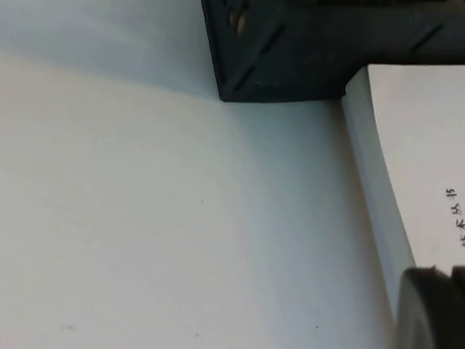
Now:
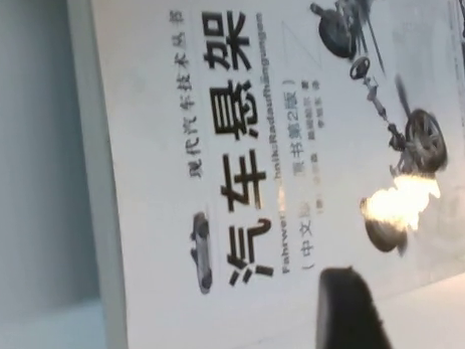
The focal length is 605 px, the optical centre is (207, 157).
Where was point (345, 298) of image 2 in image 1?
on the gripper
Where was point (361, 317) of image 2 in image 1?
on the gripper
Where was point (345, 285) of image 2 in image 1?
on the gripper
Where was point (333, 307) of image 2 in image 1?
on the gripper
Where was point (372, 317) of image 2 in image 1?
on the gripper
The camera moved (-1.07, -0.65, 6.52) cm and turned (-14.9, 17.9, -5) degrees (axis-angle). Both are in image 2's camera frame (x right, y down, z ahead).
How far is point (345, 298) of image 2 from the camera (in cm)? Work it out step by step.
Match in image 1: it moves with the camera, so can't triangulate
Estimated depth ~ 9.7 cm
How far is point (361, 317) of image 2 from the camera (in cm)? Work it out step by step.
Match in image 1: it moves with the camera, so can't triangulate
Estimated depth ~ 9.1 cm
